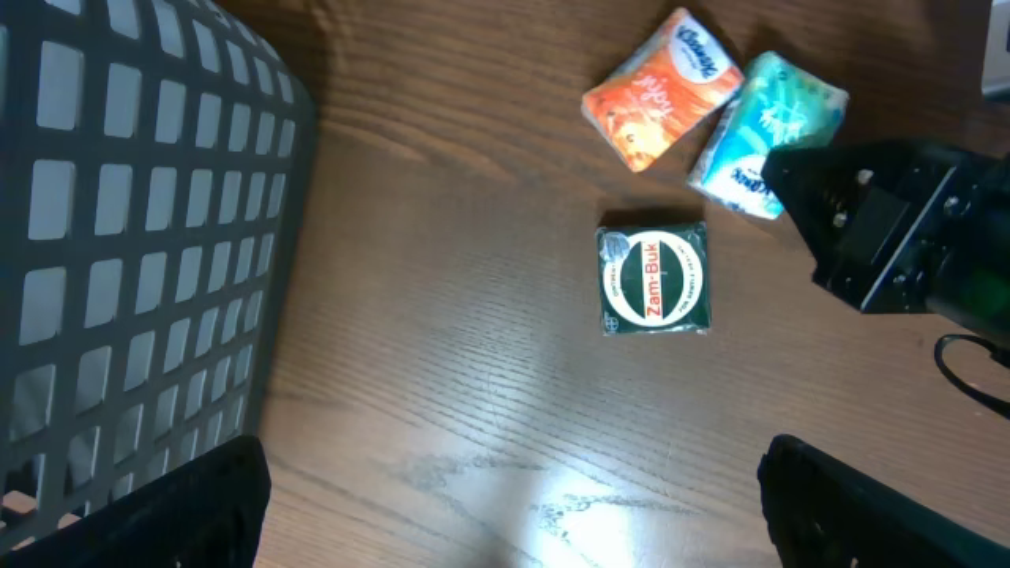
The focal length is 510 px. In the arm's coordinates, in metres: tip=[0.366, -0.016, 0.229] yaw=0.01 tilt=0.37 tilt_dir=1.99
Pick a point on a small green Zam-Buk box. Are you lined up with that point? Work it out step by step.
Small green Zam-Buk box: pixel (654, 259)
Going straight down, the gripper lands at: (563, 292)
Gap right in the image ≈ 0.052 m
Gap up in the image ≈ 0.024 m
Image right, in the arm's axes = (cos(yaw), sin(yaw)) = (cos(0.01), sin(0.01)) = (1.000, 0.010)
Image up, in the arm's axes = (-sin(yaw), cos(yaw)) = (-0.010, 1.000)
Move = gap right × image right + gap up × image up = 0.052 × (1.000, 0.010) + 0.024 × (-0.010, 1.000) = (0.052, 0.025) m
New position = tip + move = (0.366, -0.016) + (0.052, 0.025) = (0.418, 0.009) m
Length of the move = √(0.052² + 0.025²) = 0.058 m
Lined up (within 0.02 m)? 0.058 ≥ 0.02, so no
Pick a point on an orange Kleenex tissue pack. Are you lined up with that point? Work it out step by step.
Orange Kleenex tissue pack: pixel (679, 79)
Going straight down, the gripper lands at: (563, 292)
Gap right in the image ≈ 0.059 m
Gap up in the image ≈ 0.120 m
Image right, in the arm's axes = (cos(yaw), sin(yaw)) = (cos(0.01), sin(0.01)) = (1.000, 0.010)
Image up, in the arm's axes = (-sin(yaw), cos(yaw)) = (-0.010, 1.000)
Move = gap right × image right + gap up × image up = 0.059 × (1.000, 0.010) + 0.120 × (-0.010, 1.000) = (0.058, 0.121) m
New position = tip + move = (0.366, -0.016) + (0.058, 0.121) = (0.424, 0.105) m
Length of the move = √(0.058² + 0.121²) = 0.134 m
Lined up (within 0.02 m)? 0.134 ≥ 0.02, so no
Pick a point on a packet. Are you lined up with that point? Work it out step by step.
Packet: pixel (786, 109)
Going straight down, the gripper lands at: (563, 292)
Gap right in the image ≈ 0.114 m
Gap up in the image ≈ 0.105 m
Image right, in the arm's axes = (cos(yaw), sin(yaw)) = (cos(0.01), sin(0.01)) = (1.000, 0.010)
Image up, in the arm's axes = (-sin(yaw), cos(yaw)) = (-0.010, 1.000)
Move = gap right × image right + gap up × image up = 0.114 × (1.000, 0.010) + 0.105 × (-0.010, 1.000) = (0.113, 0.106) m
New position = tip + move = (0.366, -0.016) + (0.113, 0.106) = (0.479, 0.090) m
Length of the move = √(0.113² + 0.106²) = 0.155 m
Lined up (within 0.02 m)? 0.155 ≥ 0.02, so no
